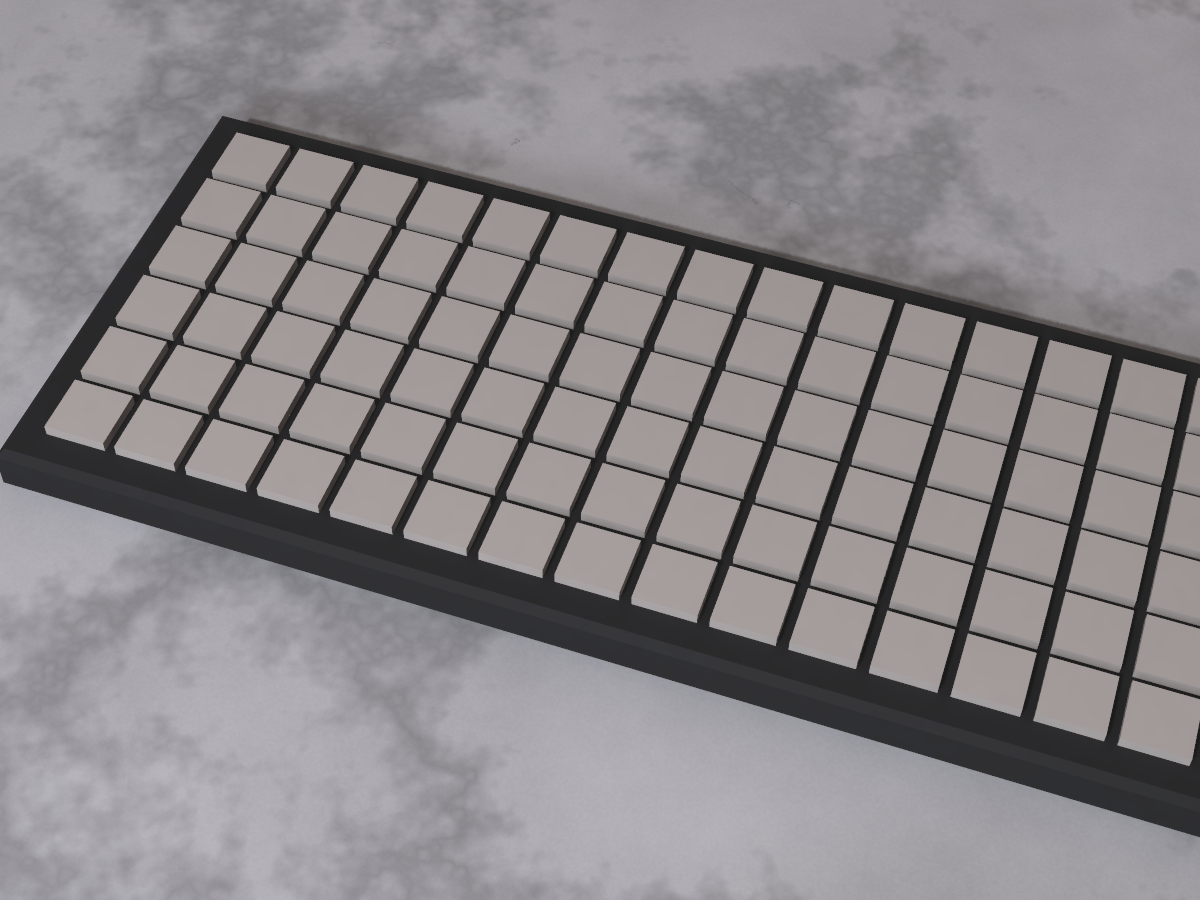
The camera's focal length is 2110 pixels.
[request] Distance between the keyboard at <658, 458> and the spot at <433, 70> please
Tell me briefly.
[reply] It comes to 0.172m.
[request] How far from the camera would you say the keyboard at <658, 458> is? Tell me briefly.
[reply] The camera is 0.513m from the keyboard at <658, 458>.
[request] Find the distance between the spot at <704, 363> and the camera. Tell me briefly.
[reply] Looks like 0.536m.
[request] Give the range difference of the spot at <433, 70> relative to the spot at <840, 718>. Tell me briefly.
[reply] Roughly 0.145m farther from the camera.
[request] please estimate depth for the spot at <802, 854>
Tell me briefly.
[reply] I'd estimate 0.466m.
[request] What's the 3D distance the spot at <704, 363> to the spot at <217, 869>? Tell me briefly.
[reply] Somewhere around 0.175m.
